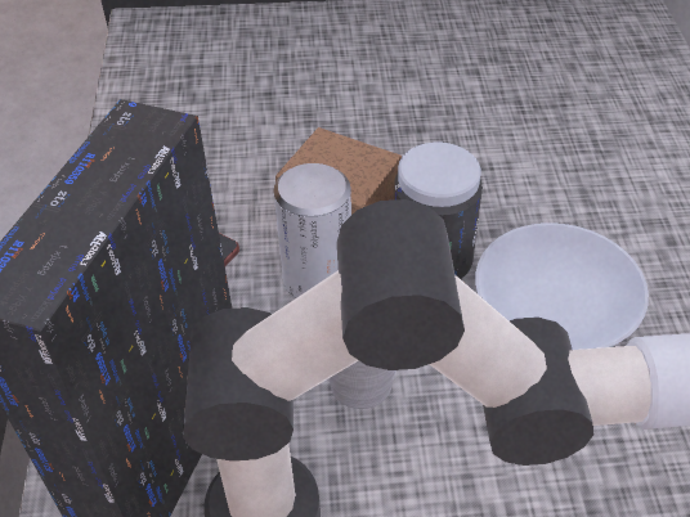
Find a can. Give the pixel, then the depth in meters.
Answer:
(310, 223), 0.752 meters

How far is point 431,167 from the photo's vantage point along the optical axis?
782mm

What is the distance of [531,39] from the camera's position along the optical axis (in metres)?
1.13

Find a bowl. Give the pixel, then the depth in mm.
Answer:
(565,282), 841 mm

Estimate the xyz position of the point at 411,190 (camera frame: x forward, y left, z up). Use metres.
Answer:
(0.768, -0.057, 0.059)

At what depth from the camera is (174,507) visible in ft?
2.28

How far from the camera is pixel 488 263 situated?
82.2 centimetres

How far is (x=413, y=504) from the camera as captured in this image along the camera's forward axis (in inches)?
27.26

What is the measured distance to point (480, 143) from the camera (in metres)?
0.99

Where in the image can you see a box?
(104, 323)

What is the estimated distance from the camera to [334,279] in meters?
0.49

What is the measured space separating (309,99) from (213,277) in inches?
17.18

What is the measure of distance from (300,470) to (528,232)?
0.33 meters

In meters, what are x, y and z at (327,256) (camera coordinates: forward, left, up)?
(0.786, 0.015, 0.002)

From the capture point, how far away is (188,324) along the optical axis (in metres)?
0.64

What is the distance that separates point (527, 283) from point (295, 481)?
0.31 m

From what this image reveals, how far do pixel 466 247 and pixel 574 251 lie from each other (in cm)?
11.3
